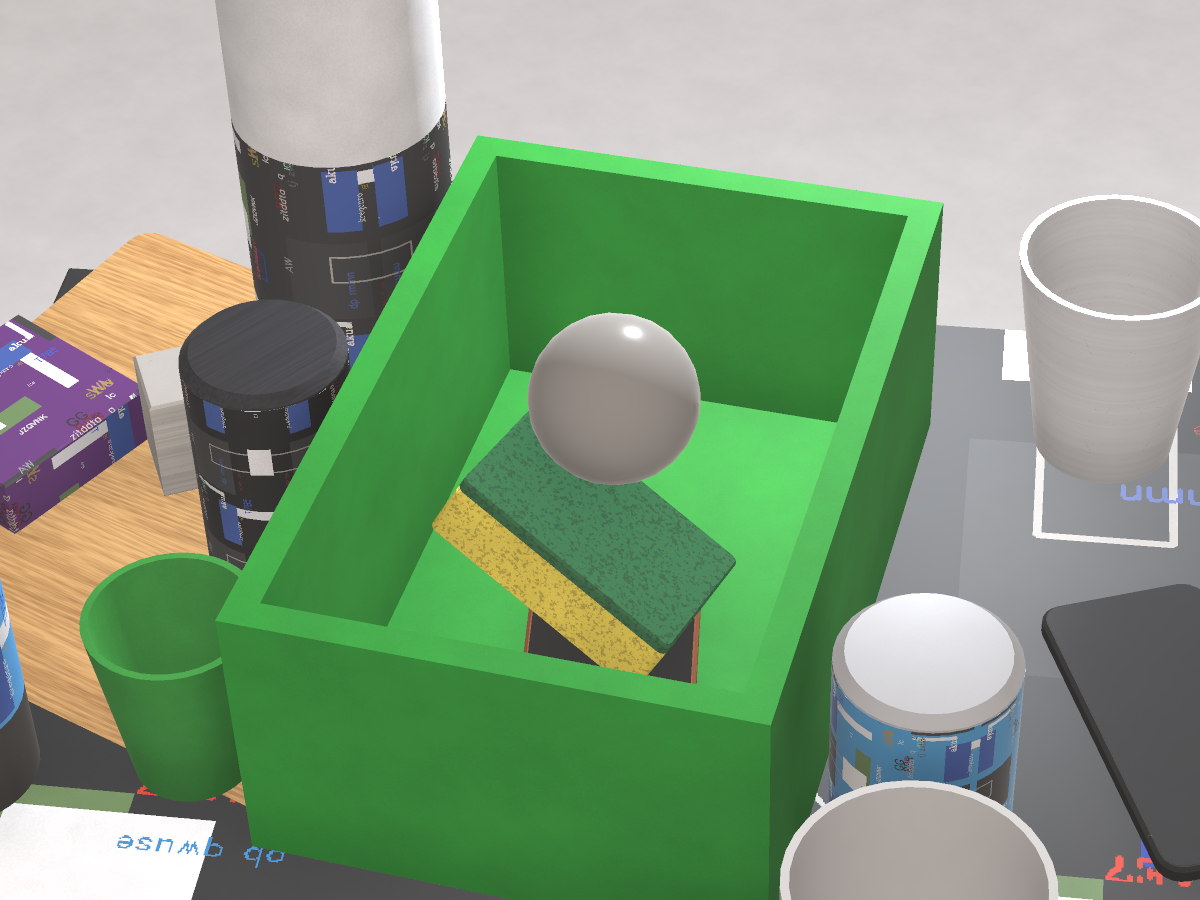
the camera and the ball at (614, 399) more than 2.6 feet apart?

Yes

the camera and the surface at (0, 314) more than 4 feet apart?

Yes

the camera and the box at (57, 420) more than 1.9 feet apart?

Yes

